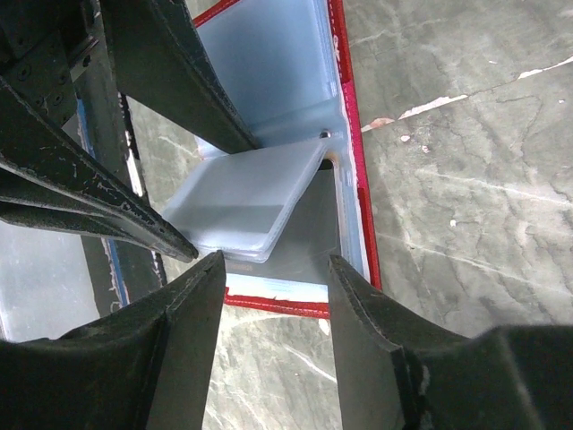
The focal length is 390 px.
Behind the surface at x=543, y=169, at a greater camera distance, sits the surface at x=321, y=390, by 8cm.
Looking through the camera, the surface at x=158, y=379 is about 8cm away.
The surface at x=557, y=220 appears at a camera distance of 12cm.
The front-to-back separation from the surface at x=92, y=368 back to the surface at x=118, y=107 is 23cm.
The z-distance from the camera to the surface at x=204, y=202 is 17cm.
The segment joining the surface at x=321, y=390 and the surface at x=92, y=368 has a length of 17cm.
